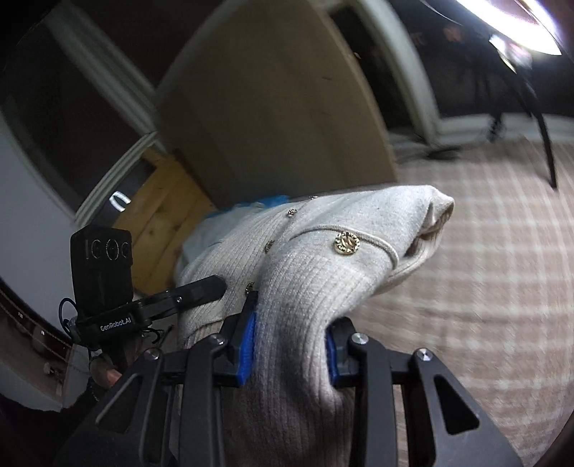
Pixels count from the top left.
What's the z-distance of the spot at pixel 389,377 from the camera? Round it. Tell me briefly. The depth is 6 centimetres.
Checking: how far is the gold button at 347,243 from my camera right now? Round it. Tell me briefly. About 11 centimetres from the camera.
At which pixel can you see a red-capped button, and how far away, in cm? I don't see any red-capped button in this image.
